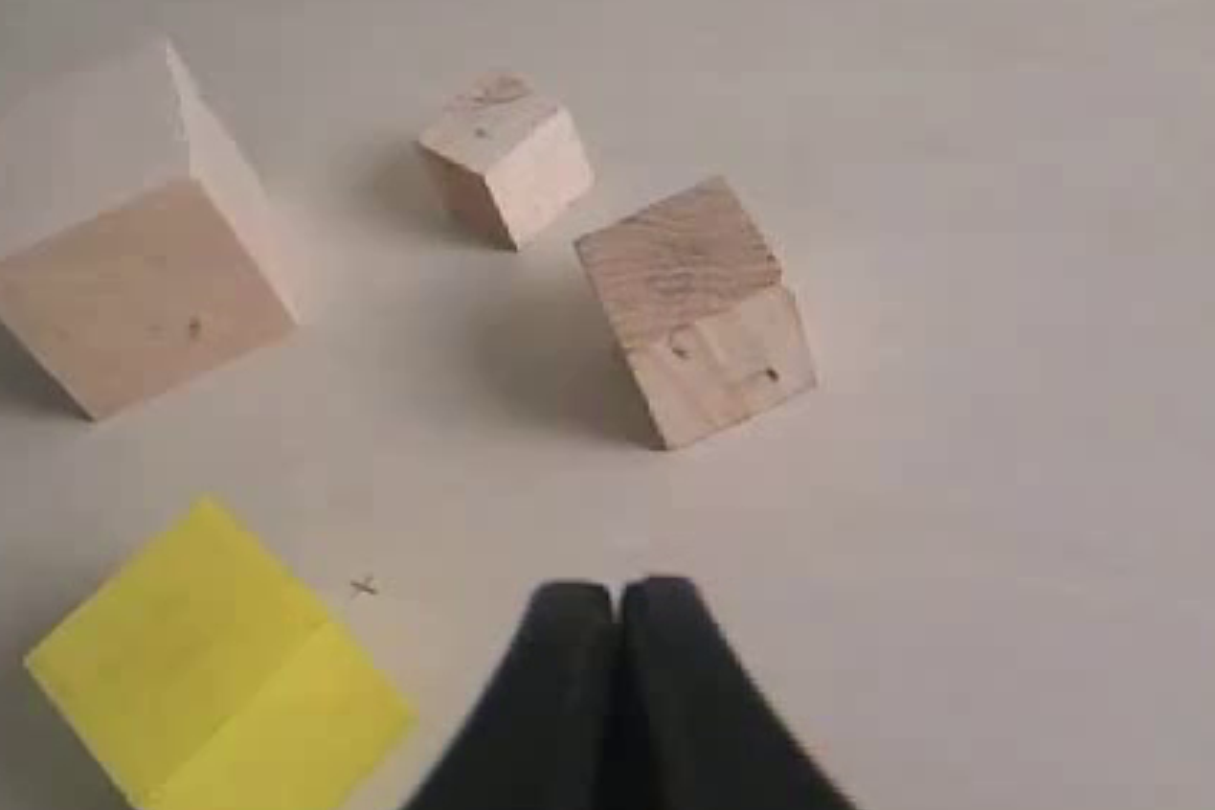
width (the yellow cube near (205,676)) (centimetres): 8.2
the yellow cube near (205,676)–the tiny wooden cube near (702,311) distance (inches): 6.1
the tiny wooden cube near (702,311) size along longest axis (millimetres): 67
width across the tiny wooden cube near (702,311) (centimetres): 4.7
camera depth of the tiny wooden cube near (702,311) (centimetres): 38.3
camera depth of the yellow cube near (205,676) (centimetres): 33.7
